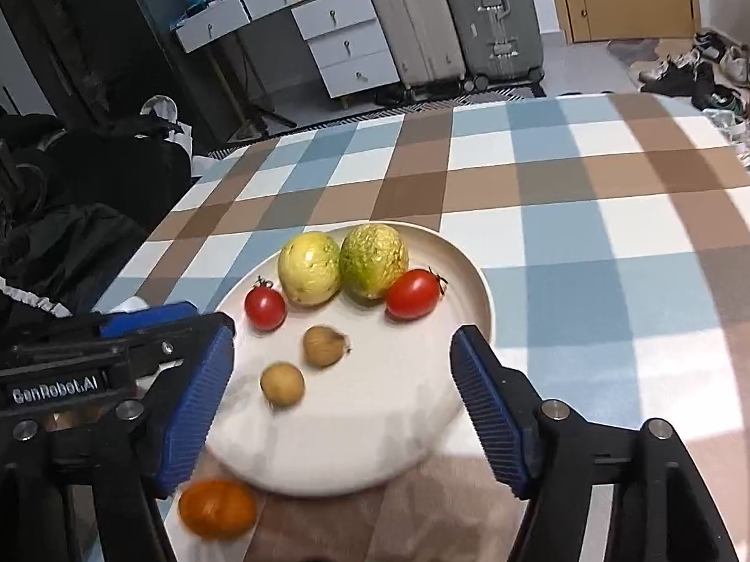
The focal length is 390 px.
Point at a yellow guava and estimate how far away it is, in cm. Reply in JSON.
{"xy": [309, 267], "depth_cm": 25.7}
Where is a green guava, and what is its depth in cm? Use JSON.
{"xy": [375, 261], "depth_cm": 24.0}
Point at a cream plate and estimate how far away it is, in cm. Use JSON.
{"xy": [413, 445], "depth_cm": 17.4}
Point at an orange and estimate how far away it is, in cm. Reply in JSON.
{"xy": [217, 507], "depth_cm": 15.1}
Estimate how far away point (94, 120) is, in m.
2.24
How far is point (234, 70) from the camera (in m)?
2.06
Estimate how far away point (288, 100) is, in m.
2.25
